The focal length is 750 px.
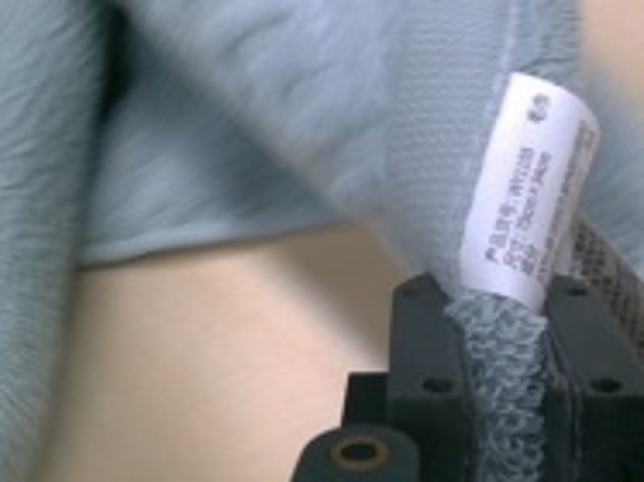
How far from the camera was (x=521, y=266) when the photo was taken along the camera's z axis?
0.093 meters

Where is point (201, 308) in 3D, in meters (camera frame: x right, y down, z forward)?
(-0.028, 0.016, 0.181)

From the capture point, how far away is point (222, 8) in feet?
0.580

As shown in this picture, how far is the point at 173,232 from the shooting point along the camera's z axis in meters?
0.194

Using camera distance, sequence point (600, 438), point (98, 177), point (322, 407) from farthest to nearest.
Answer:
point (98, 177) → point (322, 407) → point (600, 438)

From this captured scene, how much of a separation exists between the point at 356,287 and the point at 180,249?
48 mm

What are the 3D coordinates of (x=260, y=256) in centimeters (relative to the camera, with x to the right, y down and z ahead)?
(-1.4, 0.4, 18.4)

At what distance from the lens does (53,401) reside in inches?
6.96

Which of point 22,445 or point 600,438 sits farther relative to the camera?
point 22,445

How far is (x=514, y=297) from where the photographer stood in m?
0.092

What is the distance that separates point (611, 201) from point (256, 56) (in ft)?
0.278

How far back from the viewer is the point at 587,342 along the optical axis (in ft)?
0.271

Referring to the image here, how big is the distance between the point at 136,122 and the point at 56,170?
0.086ft

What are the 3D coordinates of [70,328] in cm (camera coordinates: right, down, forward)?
(-6.0, 2.2, 18.9)

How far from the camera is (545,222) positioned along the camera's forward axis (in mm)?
95

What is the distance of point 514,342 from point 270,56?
103 mm

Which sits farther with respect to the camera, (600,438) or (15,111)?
(15,111)

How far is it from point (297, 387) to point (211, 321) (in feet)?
0.094

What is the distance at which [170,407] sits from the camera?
0.552ft

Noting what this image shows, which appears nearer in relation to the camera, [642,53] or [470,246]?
[470,246]

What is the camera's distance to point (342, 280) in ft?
0.570

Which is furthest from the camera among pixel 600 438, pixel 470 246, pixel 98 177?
pixel 98 177

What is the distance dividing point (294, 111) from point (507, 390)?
9.4cm
